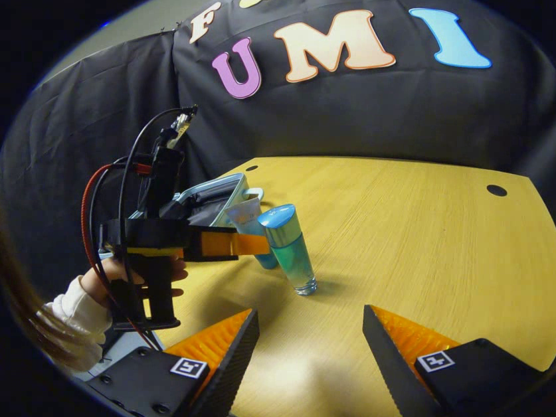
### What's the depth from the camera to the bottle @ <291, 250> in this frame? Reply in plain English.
Its depth is about 25.5 cm.

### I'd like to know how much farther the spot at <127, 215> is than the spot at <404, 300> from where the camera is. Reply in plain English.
Roughly 76.3 cm.

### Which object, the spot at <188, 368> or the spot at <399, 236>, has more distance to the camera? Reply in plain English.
The spot at <399, 236> sits farther back.

